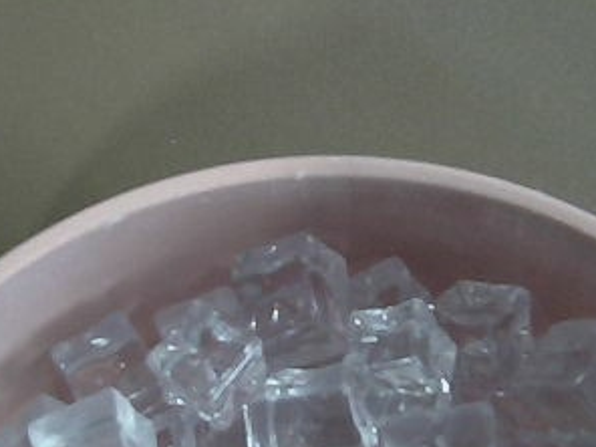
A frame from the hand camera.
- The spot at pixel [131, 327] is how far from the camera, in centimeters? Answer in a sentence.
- Along the camera's viewing axis, the spot at pixel [131, 327] is 21.7 cm out.
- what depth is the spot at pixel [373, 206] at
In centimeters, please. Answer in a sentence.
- The depth of the spot at pixel [373, 206] is 17.8 cm.
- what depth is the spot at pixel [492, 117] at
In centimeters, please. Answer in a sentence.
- The spot at pixel [492, 117] has a depth from the camera of 26.0 cm.
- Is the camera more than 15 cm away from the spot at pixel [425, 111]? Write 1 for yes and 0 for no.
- 1
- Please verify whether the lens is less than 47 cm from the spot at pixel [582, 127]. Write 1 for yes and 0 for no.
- 1
